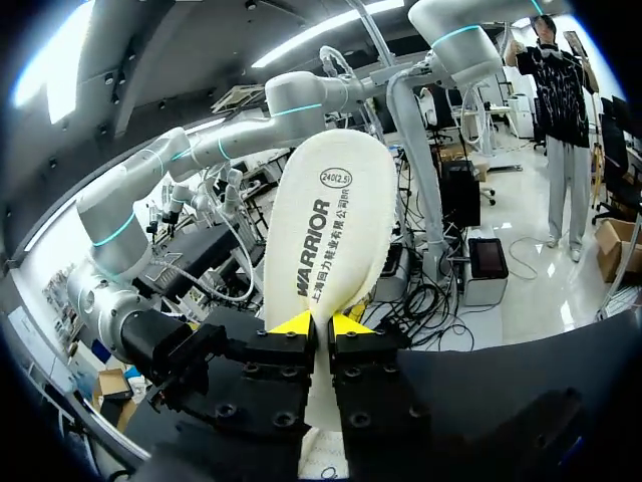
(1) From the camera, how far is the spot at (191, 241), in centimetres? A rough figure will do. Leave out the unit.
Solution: 149
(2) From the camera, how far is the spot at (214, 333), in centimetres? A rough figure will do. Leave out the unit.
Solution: 18
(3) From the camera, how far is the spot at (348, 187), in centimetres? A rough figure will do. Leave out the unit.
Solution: 10
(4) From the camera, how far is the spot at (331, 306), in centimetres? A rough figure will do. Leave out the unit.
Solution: 10
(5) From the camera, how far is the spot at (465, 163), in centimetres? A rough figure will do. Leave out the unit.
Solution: 114
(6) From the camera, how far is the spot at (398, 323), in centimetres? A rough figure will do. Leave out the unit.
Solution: 99
